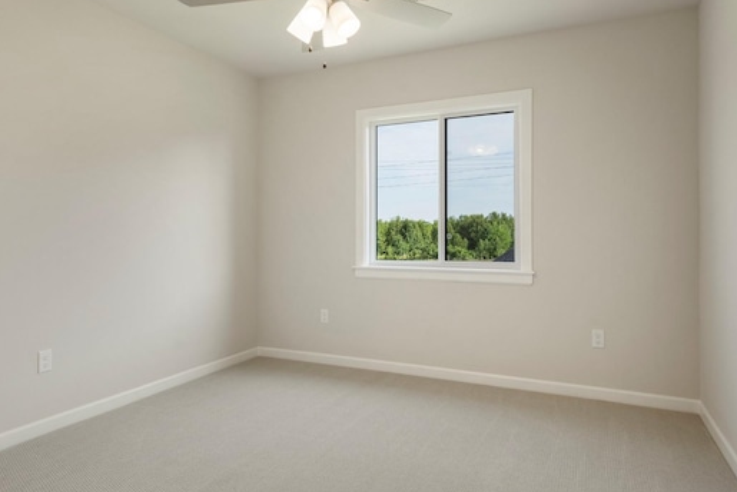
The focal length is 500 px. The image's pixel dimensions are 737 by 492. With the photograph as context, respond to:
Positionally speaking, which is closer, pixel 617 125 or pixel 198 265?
pixel 617 125

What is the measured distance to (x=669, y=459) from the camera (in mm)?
2497

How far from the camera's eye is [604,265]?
3399mm

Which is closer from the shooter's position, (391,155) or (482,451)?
(482,451)

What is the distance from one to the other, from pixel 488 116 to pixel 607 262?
4.49ft

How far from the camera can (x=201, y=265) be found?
3970 millimetres

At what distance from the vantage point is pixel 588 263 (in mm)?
3445

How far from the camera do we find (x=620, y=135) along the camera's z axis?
11.0 ft

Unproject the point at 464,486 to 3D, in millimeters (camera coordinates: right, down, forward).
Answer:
(421, 1060, 2230)

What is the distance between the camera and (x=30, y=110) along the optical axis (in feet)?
8.94

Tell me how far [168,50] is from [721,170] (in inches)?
140

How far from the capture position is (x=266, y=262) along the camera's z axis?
4.60m

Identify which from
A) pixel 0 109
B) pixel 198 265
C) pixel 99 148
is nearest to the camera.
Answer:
pixel 0 109

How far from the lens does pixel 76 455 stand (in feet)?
8.24

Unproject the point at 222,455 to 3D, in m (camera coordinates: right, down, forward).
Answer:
(-0.73, 1.05, 2.53)

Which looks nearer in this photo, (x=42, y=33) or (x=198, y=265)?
(x=42, y=33)

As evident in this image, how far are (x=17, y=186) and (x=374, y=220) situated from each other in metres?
2.54

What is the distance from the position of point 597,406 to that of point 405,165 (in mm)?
2267

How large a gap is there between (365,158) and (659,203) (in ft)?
7.08

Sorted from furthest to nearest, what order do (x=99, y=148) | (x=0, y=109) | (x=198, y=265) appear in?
(x=198, y=265)
(x=99, y=148)
(x=0, y=109)

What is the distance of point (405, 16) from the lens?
2459 millimetres

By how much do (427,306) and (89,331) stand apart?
7.70ft

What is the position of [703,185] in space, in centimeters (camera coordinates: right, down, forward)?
(199, -36, 303)
